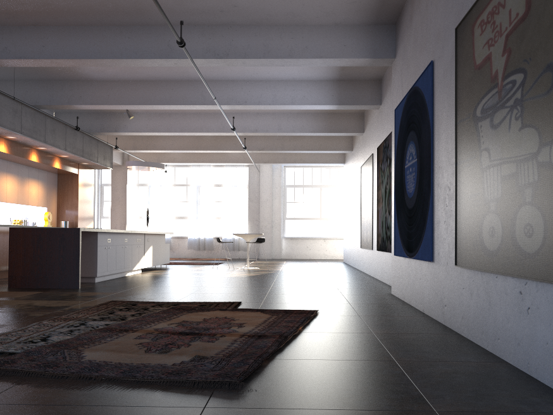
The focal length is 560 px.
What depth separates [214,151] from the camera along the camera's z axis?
17.3m

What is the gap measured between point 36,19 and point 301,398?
7500mm

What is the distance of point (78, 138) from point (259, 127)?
435 cm

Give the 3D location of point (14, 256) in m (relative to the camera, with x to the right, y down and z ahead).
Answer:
(-4.15, 0.79, 8.92)

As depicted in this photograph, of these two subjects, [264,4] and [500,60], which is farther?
[264,4]

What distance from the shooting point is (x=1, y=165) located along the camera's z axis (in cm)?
1184

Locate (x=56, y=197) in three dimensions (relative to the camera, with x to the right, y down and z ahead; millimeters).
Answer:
(-5668, -258, 14517)

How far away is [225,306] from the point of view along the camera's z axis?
6.49 metres

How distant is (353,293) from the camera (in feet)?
27.3

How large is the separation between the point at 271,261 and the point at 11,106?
11436 mm

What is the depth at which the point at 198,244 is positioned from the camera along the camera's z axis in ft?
73.7

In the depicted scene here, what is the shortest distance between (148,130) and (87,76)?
321cm

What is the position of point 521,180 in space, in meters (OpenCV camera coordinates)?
(1.53, -0.17, 3.50)

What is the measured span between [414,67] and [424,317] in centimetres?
304

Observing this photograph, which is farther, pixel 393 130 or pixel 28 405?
pixel 393 130

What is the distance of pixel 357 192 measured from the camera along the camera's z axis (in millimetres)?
15561

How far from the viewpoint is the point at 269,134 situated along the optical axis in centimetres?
1431

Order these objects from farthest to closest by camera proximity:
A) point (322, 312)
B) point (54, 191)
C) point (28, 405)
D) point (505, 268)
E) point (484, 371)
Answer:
point (54, 191), point (322, 312), point (505, 268), point (484, 371), point (28, 405)

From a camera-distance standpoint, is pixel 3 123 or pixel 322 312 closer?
pixel 322 312

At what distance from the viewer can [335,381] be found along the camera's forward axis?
10.4 ft

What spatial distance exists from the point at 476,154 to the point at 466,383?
6.40ft

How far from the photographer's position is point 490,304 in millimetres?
4066

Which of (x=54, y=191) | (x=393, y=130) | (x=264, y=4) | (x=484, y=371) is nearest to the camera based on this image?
(x=484, y=371)
